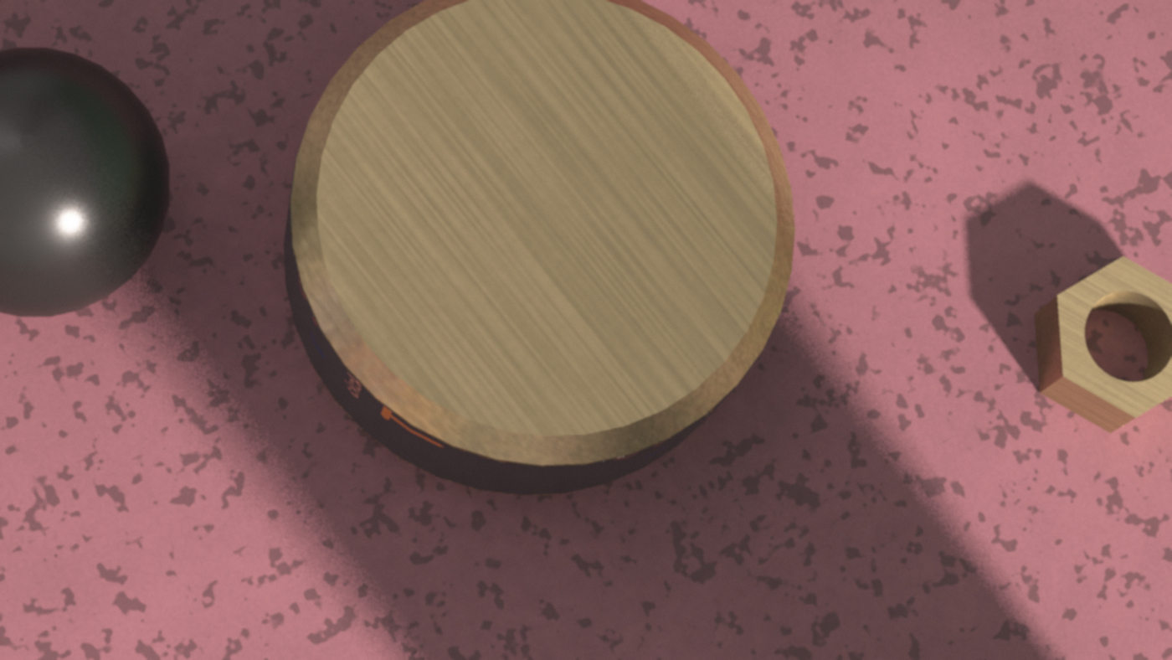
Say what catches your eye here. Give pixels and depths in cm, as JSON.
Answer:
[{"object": "can", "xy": [536, 239], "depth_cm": 44.5}]

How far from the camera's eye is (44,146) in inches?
16.77

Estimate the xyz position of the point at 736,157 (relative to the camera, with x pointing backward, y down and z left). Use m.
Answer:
(-0.454, -0.029, -0.025)

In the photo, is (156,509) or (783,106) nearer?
(156,509)

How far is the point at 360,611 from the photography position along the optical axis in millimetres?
461

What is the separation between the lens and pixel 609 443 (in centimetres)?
44.0

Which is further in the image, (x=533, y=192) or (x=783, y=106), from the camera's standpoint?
(x=783, y=106)

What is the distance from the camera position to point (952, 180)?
49.6 centimetres

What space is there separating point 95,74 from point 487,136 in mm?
65

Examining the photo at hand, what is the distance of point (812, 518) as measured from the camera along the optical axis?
477 mm

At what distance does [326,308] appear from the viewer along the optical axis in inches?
17.27

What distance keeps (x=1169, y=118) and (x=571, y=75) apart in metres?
0.12

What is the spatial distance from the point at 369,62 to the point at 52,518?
9.4 centimetres

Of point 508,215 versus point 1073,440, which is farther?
point 1073,440

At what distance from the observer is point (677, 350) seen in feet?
1.46

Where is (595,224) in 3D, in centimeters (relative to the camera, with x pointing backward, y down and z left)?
(-44.7, -1.8, -0.2)

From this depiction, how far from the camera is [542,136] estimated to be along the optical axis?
44.9 centimetres

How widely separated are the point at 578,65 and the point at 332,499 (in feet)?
0.28
